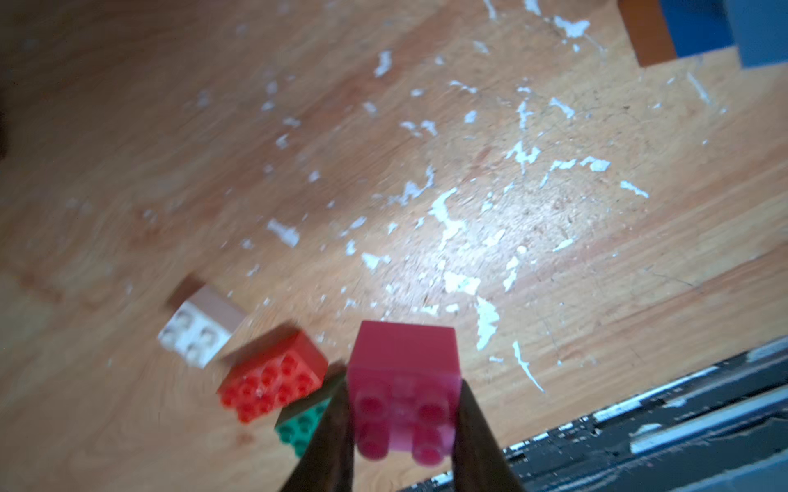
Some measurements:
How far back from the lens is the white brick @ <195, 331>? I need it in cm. about 16.2 cm
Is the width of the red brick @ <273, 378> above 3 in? no
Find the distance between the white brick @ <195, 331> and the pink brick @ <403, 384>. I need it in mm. about 146 mm
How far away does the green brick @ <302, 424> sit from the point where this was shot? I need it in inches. about 7.4 in
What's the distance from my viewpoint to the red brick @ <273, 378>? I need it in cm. about 17.3 cm
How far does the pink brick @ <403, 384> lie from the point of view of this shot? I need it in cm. about 8.1 cm
